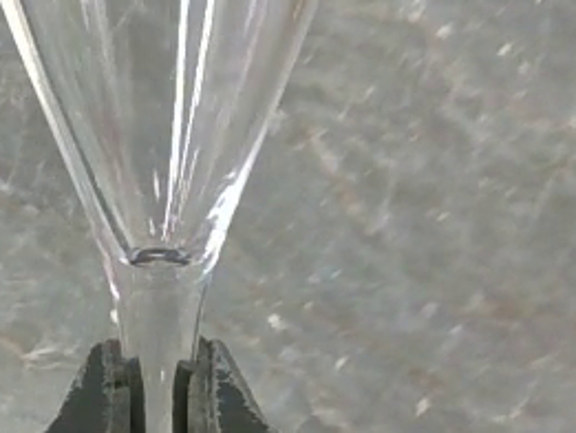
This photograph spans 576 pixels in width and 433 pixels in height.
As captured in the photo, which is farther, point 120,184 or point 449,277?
point 449,277

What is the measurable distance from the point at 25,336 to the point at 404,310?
13.7 centimetres

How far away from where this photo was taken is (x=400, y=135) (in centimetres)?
38.3

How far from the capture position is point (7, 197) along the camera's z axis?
34.4 centimetres

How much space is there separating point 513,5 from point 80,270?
0.21 metres

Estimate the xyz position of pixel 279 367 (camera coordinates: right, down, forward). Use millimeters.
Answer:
(-4, 54, 338)

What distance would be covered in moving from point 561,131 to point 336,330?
12.7cm

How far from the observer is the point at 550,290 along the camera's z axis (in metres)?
0.37

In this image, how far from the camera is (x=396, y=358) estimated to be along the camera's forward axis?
0.35 metres

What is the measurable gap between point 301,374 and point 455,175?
10.2 centimetres

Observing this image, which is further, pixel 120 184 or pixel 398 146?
pixel 398 146

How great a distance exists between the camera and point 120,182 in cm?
11.5

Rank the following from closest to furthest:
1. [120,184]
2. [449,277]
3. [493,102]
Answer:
1. [120,184]
2. [449,277]
3. [493,102]

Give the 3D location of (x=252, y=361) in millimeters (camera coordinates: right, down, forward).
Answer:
(-13, 51, 338)

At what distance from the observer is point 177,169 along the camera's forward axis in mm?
115

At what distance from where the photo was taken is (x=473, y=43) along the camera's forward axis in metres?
0.41

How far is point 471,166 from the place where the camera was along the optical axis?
1.255ft
